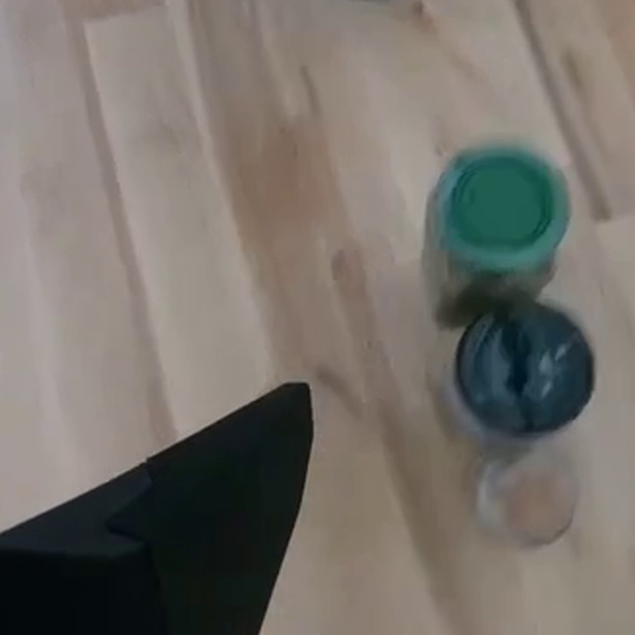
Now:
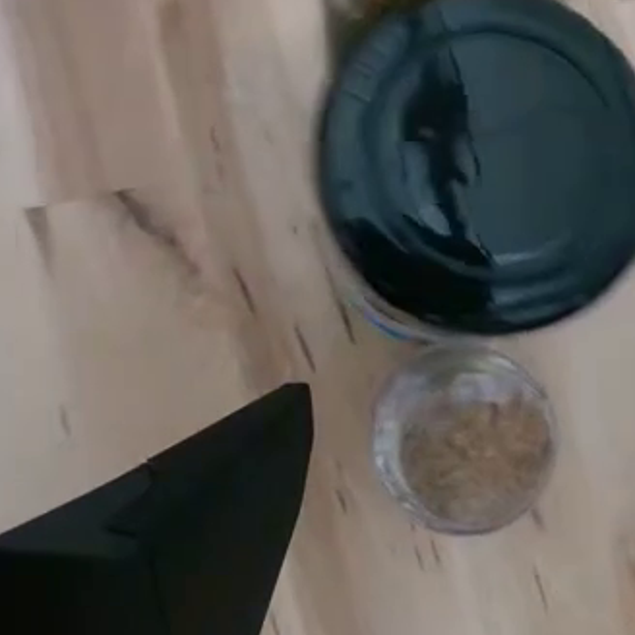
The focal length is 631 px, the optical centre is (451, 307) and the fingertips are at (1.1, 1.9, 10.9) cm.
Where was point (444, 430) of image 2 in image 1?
[514, 486]
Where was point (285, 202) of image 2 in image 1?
[408, 364]
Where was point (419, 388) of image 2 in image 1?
[500, 464]
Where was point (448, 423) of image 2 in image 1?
[516, 482]
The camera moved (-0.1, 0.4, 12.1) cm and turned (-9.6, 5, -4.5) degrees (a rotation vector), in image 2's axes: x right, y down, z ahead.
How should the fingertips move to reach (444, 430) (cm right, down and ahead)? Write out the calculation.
In image 1: (514, 486)
Lens distortion: small
With the camera's turn undone = (514, 486) rotated by (9.6, -5, 4.5) degrees = (448, 378)
Shift in y = 378 − 430 = -52 px
Pixels from centre = 378 − 307 = 71 px
Depth = (focal length × move down − pixels from centre × move ahead) / shift = (631 × 0.4 − 71 × 12.1) / (-52) = (252.4 − 859.1) / (-52) = -606.7 / (-52) = 11.7 cm
Right of the camera = (x − centre x) × depth / focal length = (444 − 451) × 11.7 / 631 = -0.1 cm
Down from the camera = (y − centre y) × depth / focal length = (430 − 307) × 11.7 / 631 = 2.3 cm
From the fingertips = (right, down, depth) − fingertips = (-0.1, 2.3, 11.7) − (1.1, 1.9, 10.9) = (-1.2, 0.4, 0.8) cm
Would the fingertips close on that exact spot? maybe
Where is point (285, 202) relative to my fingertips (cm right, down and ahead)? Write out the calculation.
In image 1: (408, 364)
Lens distortion: small
With the camera's turn undone = (408, 364) rotated by (9.6, -5, 4.5) degrees = (352, 252)
Shift in x = 352 − 285 = 67 px
Pixels from centre = 352 − 451 = -99 px
Depth = (focal length × move right − pixels from centre × move ahead) / shift = (631 × (-0.1) − (-99) × 12.1) / 67 = (-63.1 − (-1197.9)) / 67 = 1134.8 / 67 = 16.9 cm
Right of the camera = (x − centre x) × depth / focal length = (285 − 451) × 16.9 / 631 = -4.4 cm
Down from the camera = (y − centre y) × depth / focal length = (202 − 307) × 16.9 / 631 = -2.8 cm
From the fingertips = (right, down, depth) − fingertips = (-4.4, -2.8, 16.9) − (1.1, 1.9, 10.9) = (-5.5, -4.7, 6.0) cm
Would the fingertips close on that exact spot? no
